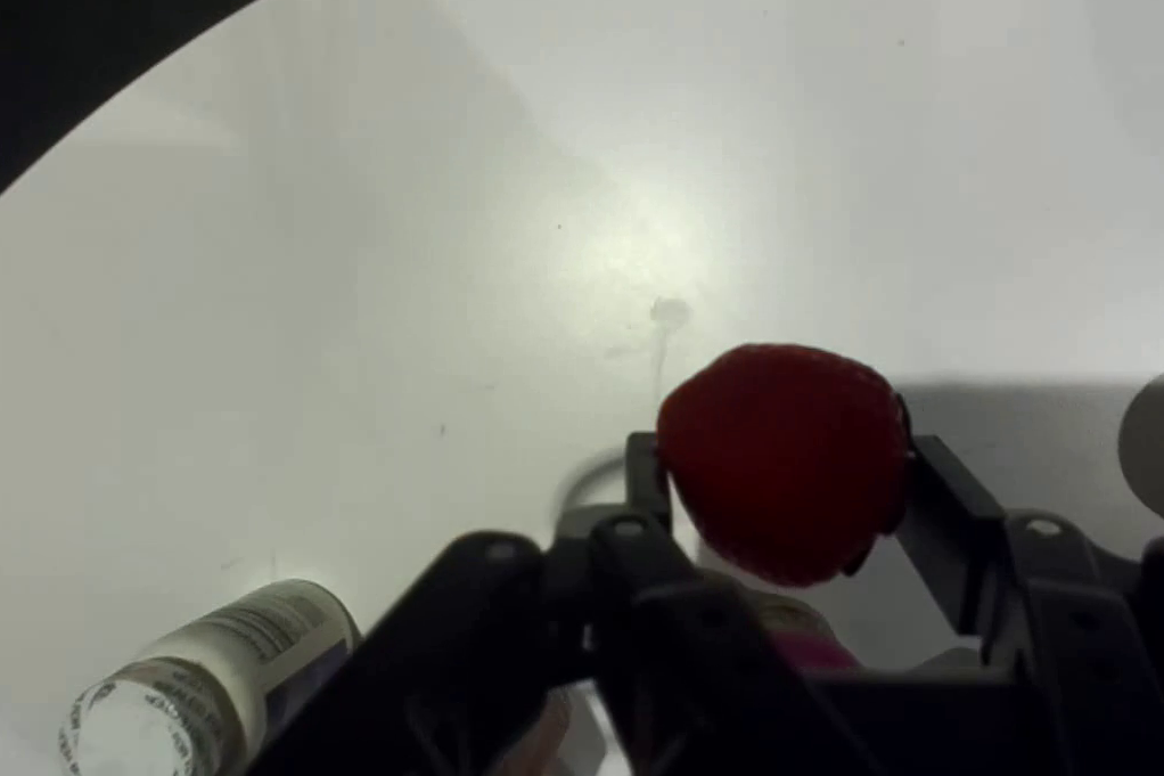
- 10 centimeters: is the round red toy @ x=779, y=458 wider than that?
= Nope
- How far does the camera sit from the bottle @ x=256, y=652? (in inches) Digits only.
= 9.9
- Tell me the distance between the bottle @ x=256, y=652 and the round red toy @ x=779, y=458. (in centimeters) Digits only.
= 18.7
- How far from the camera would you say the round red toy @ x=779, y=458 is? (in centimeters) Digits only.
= 14.5
